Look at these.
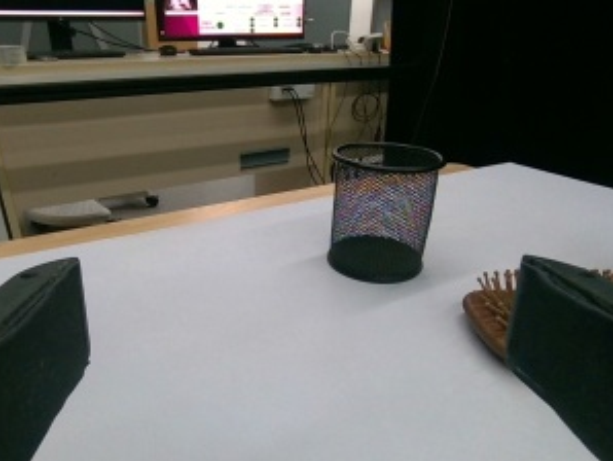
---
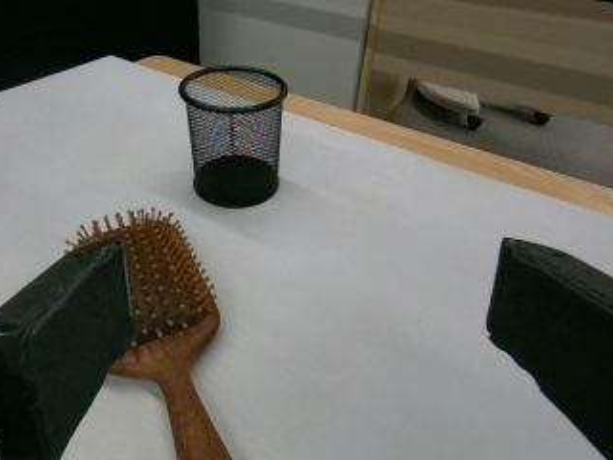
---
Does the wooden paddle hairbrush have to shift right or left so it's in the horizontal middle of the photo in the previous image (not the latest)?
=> left
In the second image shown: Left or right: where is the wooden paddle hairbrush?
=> left
